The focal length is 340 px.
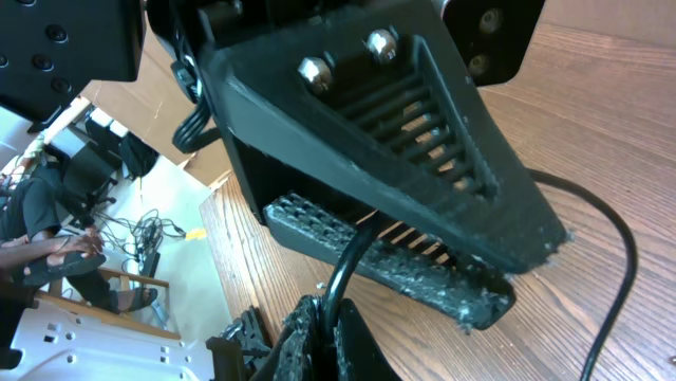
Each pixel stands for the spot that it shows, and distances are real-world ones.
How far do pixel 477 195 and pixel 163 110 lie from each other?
2.673 feet

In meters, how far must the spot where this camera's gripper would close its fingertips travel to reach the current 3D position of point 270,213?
0.044

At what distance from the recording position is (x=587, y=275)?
1.289 feet

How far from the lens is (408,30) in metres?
0.092

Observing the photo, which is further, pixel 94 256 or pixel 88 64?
pixel 94 256

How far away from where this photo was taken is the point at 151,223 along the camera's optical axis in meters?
2.780

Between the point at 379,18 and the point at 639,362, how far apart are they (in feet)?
1.424

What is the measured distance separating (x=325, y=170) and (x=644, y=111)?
0.572m

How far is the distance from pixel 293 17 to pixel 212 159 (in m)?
0.836

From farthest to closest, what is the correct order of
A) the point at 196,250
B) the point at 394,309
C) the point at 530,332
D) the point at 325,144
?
the point at 196,250
the point at 394,309
the point at 530,332
the point at 325,144

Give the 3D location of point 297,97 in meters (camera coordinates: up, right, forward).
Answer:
(0.021, -0.009, 0.080)

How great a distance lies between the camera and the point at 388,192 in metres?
0.075

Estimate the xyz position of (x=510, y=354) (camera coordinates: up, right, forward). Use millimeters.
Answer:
(-190, 202, 391)

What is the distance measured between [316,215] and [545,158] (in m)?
0.495

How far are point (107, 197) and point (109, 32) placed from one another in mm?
4122

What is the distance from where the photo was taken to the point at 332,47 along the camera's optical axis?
3.44 inches

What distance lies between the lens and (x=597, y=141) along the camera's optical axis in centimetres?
46.9

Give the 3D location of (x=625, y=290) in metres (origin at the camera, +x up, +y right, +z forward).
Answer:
(-0.109, 0.312, 0.365)

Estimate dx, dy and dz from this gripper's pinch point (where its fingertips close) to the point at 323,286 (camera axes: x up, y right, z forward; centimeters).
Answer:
(-12.8, -1.9, 47.8)

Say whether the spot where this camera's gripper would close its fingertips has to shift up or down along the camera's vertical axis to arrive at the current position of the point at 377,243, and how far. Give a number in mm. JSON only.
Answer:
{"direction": "up", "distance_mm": 19}

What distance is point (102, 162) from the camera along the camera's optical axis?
3.459 meters

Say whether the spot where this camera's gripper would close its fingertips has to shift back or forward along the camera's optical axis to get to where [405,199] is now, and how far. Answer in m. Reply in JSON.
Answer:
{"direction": "back", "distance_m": 0.021}

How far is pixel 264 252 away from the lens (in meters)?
0.691

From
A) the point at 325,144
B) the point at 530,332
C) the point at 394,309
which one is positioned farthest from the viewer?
the point at 394,309

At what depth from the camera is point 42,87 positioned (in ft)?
0.458

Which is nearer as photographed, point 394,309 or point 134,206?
point 394,309
